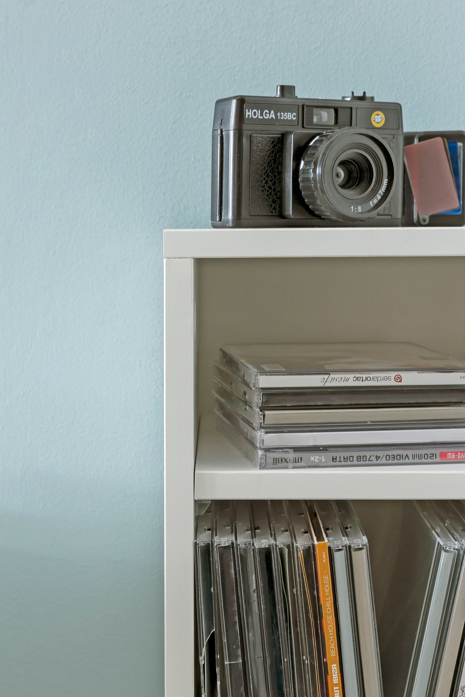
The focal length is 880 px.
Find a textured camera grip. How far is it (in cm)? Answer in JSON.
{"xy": [265, 174], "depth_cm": 51.4}
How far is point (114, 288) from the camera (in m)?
0.650
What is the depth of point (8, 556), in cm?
67.3
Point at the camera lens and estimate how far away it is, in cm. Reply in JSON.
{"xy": [347, 174], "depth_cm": 50.9}
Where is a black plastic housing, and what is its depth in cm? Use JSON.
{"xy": [280, 155], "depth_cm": 51.4}
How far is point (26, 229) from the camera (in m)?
0.646
